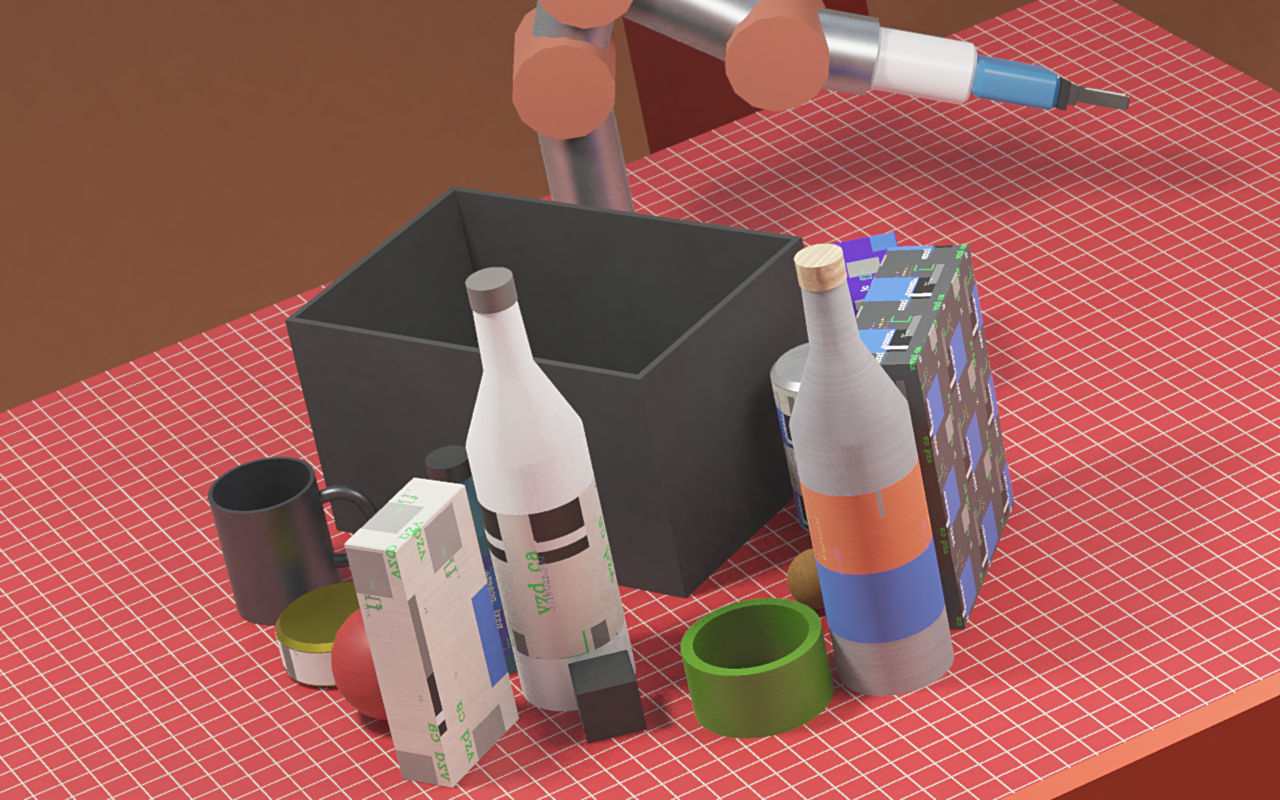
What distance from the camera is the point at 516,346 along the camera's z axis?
127.14 inches

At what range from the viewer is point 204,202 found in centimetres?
582.9

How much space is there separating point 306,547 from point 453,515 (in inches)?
10.27

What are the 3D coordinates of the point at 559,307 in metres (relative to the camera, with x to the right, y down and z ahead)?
(-0.057, -0.066, 3.643)

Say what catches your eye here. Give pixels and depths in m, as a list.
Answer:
- box (432, 631): 3.234 m

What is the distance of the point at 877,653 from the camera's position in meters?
3.260

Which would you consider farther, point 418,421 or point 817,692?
point 418,421

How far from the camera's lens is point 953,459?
130.27 inches

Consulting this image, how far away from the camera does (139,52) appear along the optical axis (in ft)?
20.455

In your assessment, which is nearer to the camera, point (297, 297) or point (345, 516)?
point (345, 516)

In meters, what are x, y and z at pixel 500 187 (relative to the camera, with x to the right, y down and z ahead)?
(-0.156, -0.238, 5.721)

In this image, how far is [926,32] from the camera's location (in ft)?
19.255

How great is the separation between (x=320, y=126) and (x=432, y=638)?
108.91 inches

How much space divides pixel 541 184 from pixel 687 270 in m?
2.166

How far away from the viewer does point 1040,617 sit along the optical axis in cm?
332.3

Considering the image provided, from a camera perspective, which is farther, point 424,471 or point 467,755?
point 424,471

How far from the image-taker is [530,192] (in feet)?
18.686

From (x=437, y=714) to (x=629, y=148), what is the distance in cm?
254.6
